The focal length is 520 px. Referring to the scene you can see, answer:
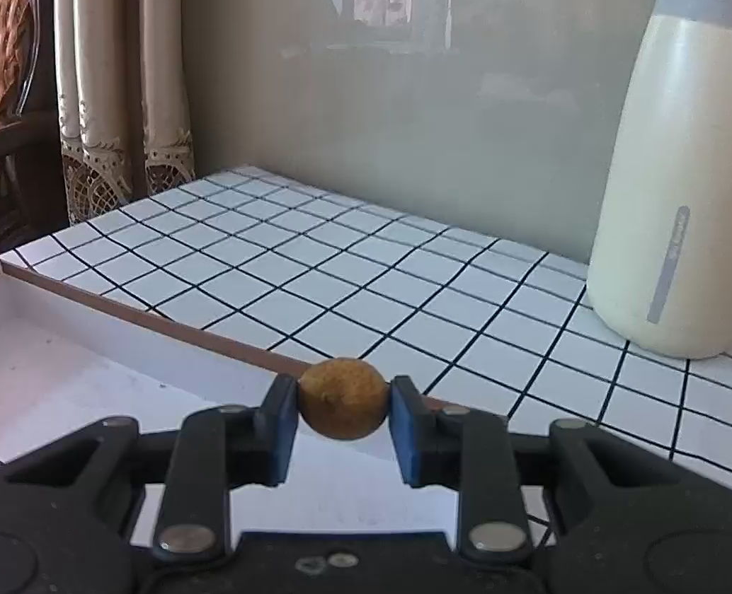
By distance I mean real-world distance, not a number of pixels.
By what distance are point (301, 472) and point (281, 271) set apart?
20.1 centimetres

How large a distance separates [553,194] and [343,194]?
0.234m

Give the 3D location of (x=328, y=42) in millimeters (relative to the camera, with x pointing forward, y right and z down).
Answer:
(508, -39, -267)

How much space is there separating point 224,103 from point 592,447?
64.5 cm

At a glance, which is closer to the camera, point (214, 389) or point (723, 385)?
point (214, 389)

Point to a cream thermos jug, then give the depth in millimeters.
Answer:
(704, 150), 252 millimeters

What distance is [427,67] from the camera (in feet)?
1.505

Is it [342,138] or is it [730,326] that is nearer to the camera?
[730,326]

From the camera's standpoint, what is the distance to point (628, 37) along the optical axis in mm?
346

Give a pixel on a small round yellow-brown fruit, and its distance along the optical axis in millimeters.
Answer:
[344,399], 134 millimeters

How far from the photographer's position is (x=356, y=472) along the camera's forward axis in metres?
0.231

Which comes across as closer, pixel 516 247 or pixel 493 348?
pixel 493 348

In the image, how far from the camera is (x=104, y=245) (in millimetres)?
422

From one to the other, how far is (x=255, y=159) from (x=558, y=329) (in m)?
0.438

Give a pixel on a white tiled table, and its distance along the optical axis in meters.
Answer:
(426, 293), 0.381 meters

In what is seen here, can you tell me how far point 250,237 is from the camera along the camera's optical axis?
1.472 feet

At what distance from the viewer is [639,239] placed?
30.0cm

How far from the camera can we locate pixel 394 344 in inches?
12.88

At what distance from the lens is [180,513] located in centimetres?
6.2

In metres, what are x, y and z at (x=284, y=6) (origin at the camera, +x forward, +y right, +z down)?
(0.519, -0.089, -0.324)
